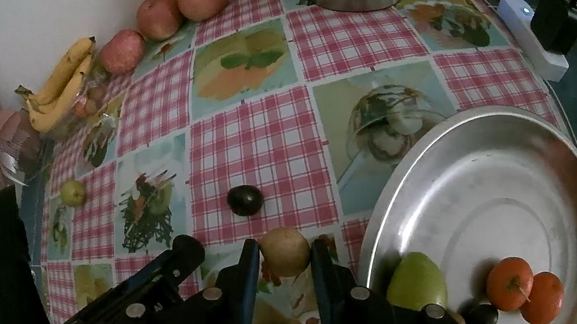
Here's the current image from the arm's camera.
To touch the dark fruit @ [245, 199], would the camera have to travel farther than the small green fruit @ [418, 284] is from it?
yes

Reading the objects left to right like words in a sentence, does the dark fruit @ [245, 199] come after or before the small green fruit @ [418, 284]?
before

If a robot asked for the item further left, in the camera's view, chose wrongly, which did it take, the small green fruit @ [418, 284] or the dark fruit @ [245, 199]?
the small green fruit

